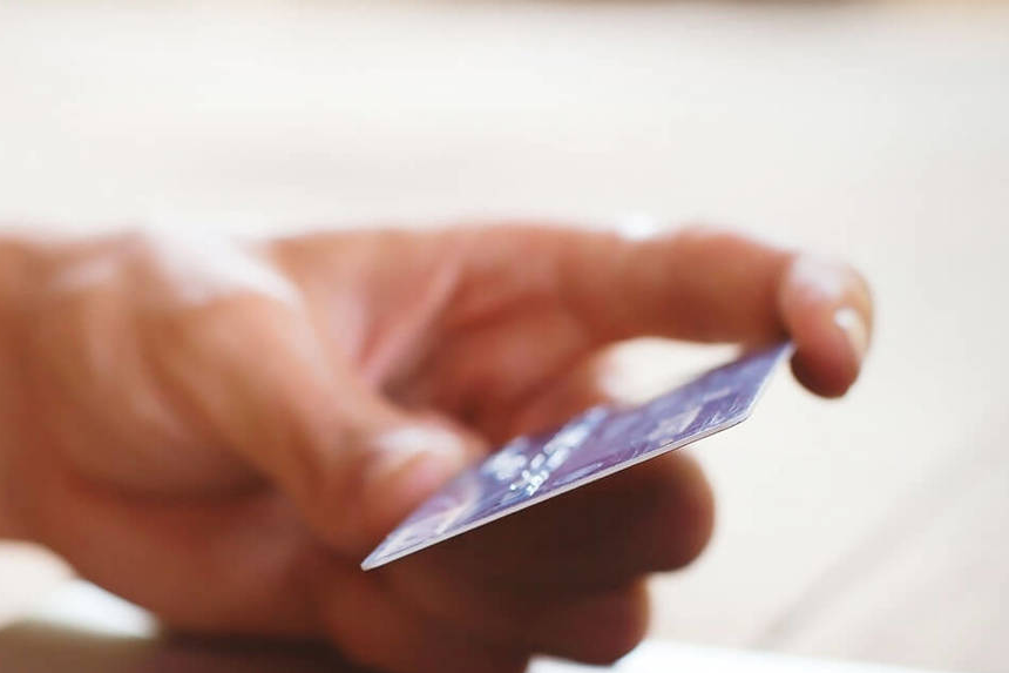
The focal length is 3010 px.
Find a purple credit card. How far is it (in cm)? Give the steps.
Position in the image: (582, 452)
Edge pixels: (367, 558), (785, 355)
Span in pixels = sqrt((785 - 367)**2 + (558 - 355)**2) = 465 px
Physical span ~ 7.6 cm
Depth = focal length * physical span / span in pixels = 3010 * 7.6 / 465 = 49.2 cm
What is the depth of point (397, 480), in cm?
53.5
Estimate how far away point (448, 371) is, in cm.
68.9
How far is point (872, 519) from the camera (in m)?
0.718
